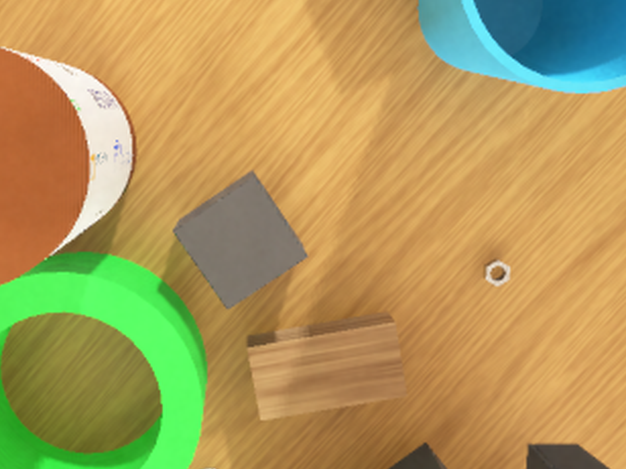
A straight line from pixel (51, 441) to the nut at (505, 273) would be 210 mm long.
In this photo, of the nut at (505, 273) and pixel (474, 43), the more distant one is the nut at (505, 273).
From the viewpoint of this photo, the block at (326, 366) is 357 mm away.
The photo places pixel (496, 451) at a depth of 388 mm.
The camera depth at the cube at (240, 240) is 328 mm.
Of pixel (155, 453) and pixel (614, 400), the one with the larger depth is pixel (614, 400).
By my estimate, pixel (51, 441) is 372 mm from the camera.
Measured from the camera, pixel (287, 124) is 361 mm away.
